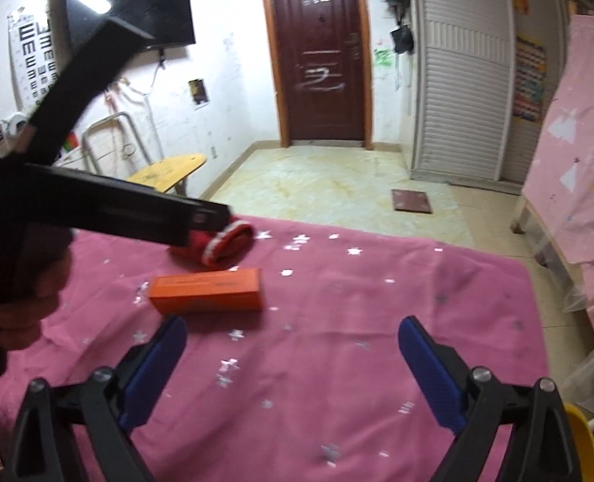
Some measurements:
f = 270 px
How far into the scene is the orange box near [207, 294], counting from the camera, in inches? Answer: 7.3 in
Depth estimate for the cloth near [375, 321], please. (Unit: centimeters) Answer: 18.3 cm
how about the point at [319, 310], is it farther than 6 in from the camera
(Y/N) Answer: Y
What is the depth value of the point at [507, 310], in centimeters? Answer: 16.6 cm
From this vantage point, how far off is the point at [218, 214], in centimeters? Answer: 16.9 cm
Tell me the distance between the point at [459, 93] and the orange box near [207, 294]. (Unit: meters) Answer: 1.981 m
